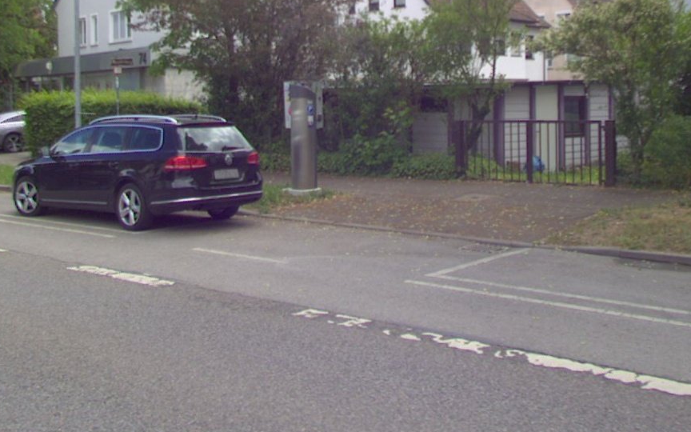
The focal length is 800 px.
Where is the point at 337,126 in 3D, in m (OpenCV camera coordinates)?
(-0.17, -1.89, 17.22)

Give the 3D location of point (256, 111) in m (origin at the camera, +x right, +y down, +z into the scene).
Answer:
(-2.24, -2.55, 19.95)

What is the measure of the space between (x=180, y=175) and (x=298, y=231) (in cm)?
172

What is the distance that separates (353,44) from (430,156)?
2.66 m

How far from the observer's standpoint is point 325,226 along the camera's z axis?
36.4ft

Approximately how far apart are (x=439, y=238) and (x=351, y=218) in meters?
1.84

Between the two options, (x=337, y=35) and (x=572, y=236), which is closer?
(x=572, y=236)

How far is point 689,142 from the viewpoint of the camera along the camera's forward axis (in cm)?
1265

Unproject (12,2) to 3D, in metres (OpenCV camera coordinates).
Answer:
(-16.03, -9.97, 37.32)

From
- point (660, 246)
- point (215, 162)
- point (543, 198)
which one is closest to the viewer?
point (660, 246)

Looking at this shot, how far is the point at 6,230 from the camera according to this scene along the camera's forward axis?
11.1 m

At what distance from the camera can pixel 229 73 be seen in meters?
18.5

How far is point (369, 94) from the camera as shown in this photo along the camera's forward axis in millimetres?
16840

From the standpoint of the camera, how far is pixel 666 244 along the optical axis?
8.56 metres

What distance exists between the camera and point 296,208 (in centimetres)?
1250

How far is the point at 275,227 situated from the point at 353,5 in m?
8.38

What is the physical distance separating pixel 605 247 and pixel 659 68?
5136 mm

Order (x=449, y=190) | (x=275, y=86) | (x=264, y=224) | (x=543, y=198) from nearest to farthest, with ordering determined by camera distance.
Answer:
(x=264, y=224) → (x=543, y=198) → (x=449, y=190) → (x=275, y=86)

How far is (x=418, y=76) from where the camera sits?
17268 mm

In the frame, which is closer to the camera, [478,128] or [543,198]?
[543,198]

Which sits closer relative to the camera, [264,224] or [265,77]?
[264,224]

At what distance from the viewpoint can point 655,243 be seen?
8.63 meters

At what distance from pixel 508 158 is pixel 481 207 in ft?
19.6
